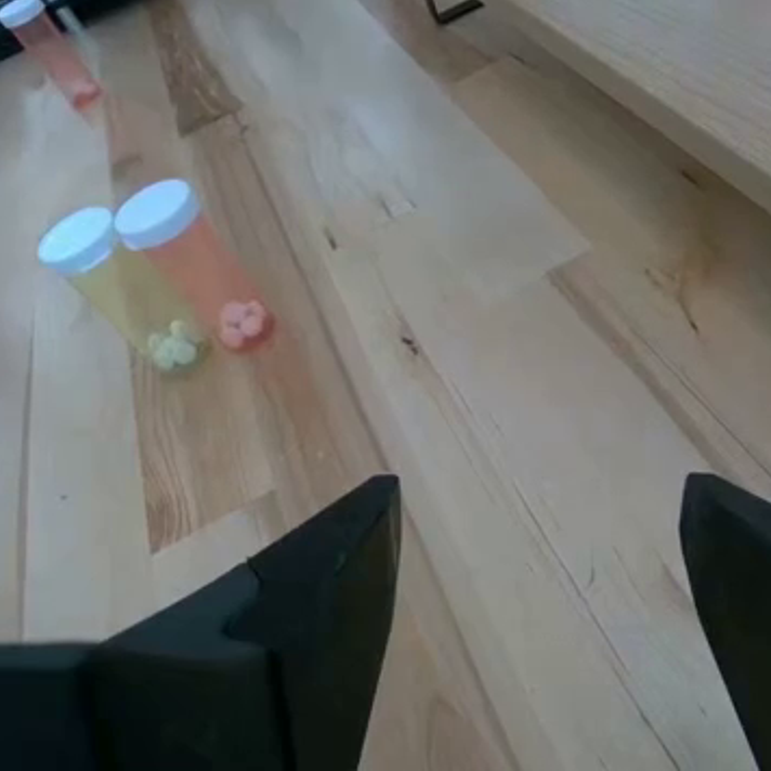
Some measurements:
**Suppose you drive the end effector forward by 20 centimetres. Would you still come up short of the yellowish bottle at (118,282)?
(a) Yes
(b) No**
b

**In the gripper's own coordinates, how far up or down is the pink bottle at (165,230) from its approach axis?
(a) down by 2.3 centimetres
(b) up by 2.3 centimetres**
b

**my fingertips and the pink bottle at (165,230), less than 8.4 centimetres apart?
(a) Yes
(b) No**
b

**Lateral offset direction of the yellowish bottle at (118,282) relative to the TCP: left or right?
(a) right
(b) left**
b

